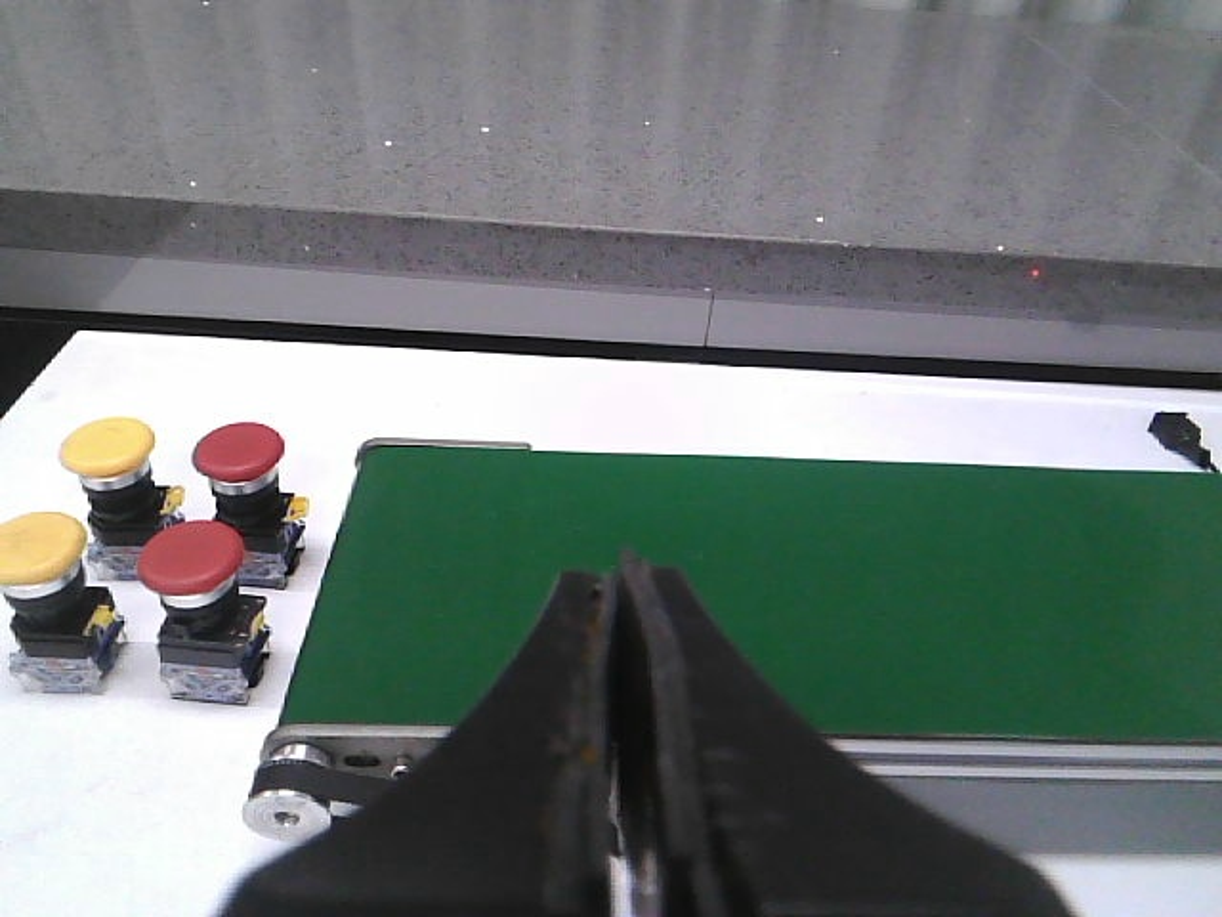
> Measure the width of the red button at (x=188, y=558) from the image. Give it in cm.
3.7
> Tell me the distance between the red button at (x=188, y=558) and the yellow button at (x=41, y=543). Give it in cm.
5.7
